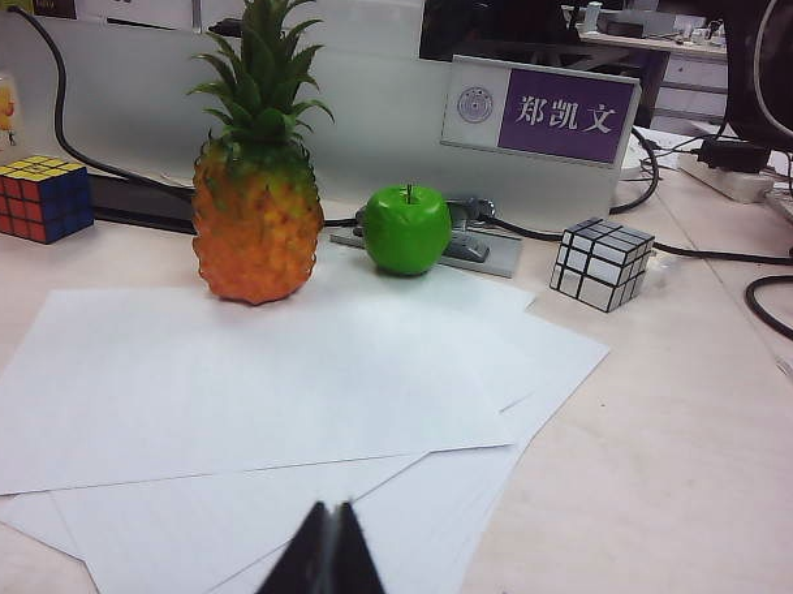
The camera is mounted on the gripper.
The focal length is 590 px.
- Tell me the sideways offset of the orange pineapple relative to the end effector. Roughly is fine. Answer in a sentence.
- It comes to 9 cm to the left.
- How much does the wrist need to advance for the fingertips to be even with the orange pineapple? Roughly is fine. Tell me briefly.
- Roughly 32 cm ahead of the tips.
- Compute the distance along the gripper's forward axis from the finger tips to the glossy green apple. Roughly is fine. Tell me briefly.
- The glossy green apple: 38 cm.
